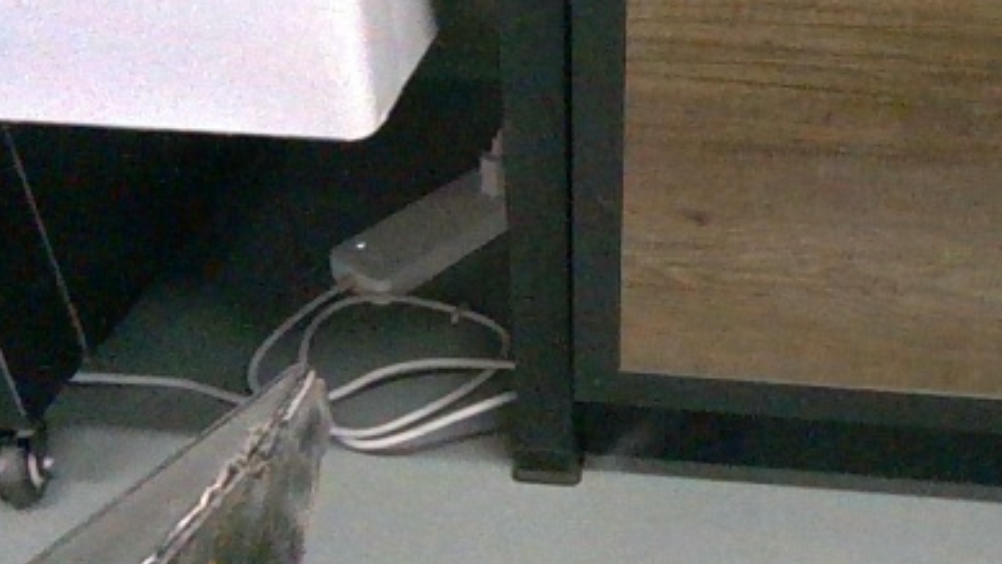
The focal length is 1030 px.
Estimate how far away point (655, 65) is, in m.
0.568
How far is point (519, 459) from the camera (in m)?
0.782
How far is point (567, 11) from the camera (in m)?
0.562
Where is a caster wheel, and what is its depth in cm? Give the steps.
Pixel: (16, 464)
Opposite edges: (20, 439), (20, 508)
Apparent span = 508 − 439 = 69 px
Physical span ≈ 5.1 cm
Distance from the camera = focal length × physical span ÷ apparent span = 1030 × 5.1 ÷ 69 = 76.1 cm
